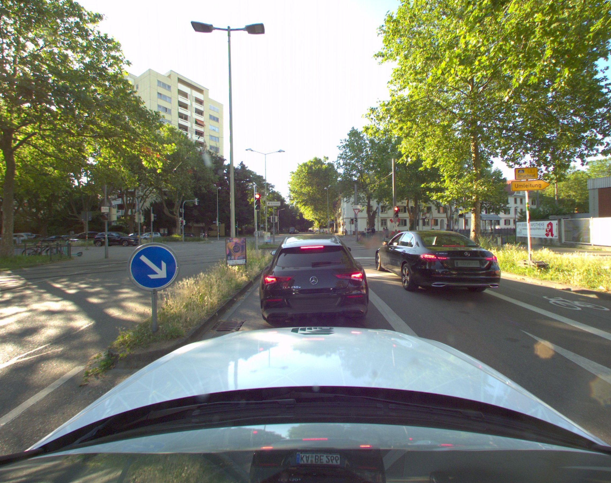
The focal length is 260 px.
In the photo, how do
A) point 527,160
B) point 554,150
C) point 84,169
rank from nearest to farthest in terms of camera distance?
point 554,150
point 527,160
point 84,169

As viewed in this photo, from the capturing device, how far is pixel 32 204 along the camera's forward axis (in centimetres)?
4207

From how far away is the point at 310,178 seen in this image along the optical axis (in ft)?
207

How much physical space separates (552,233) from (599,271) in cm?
1440

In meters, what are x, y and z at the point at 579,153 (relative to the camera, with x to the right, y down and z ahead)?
(15.48, -4.89, 14.21)

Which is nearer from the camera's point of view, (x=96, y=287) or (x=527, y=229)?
(x=96, y=287)

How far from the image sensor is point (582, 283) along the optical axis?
636 cm

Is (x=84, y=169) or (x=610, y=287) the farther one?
(x=84, y=169)

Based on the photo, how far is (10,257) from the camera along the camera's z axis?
14.0 meters

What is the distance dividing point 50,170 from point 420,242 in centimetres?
2409

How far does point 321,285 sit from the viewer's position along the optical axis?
3736 millimetres

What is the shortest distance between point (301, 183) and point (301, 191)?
3992 mm

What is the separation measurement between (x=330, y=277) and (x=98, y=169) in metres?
21.2

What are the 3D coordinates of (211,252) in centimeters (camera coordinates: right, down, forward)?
(-701, 76, 1944)

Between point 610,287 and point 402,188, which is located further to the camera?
point 402,188

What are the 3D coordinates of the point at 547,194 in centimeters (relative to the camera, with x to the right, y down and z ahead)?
(5782, -1100, 6062)

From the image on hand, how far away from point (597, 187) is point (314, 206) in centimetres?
4989

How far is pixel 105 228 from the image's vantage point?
70.4 metres

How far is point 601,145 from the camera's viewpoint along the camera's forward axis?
1290cm

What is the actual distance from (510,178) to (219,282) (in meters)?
9.71

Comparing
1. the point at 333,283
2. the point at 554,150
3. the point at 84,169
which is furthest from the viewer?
the point at 84,169

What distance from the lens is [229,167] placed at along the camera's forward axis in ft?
27.4

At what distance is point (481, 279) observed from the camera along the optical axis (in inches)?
205
